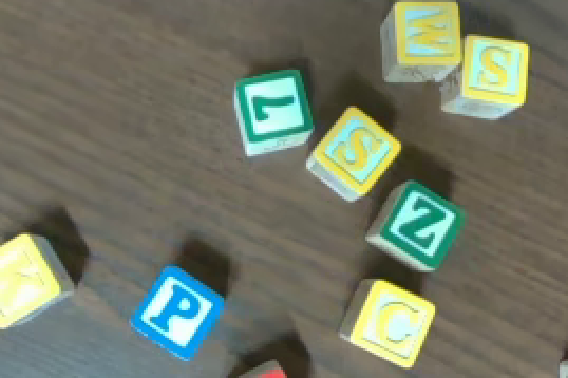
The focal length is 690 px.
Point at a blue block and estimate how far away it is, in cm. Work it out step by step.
Position in the image: (176, 317)
Edges: (159, 343), (198, 282)
Size in the image = √((198 - 159)² + (343 - 282)²) = 72 px
Physical size ≈ 3.0 cm
Distance = focal length · physical size / size in the image = 690 · 3.0 / 72 = 28.8 cm
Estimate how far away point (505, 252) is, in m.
0.333
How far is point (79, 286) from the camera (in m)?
0.321
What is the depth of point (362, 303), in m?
0.301
